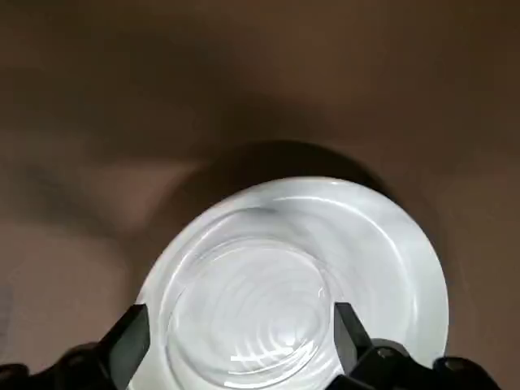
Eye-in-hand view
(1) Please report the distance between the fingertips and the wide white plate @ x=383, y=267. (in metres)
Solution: Looks like 0.10 metres.
